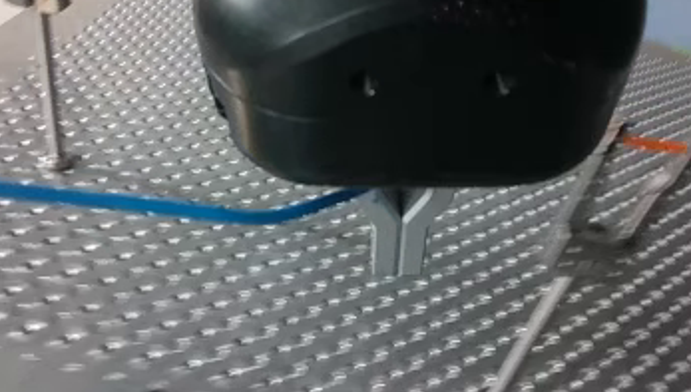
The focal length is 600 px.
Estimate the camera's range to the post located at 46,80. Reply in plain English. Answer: Close to 36.0 centimetres.
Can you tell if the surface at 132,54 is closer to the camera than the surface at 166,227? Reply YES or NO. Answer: NO
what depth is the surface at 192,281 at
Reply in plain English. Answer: Its depth is about 33.6 centimetres.
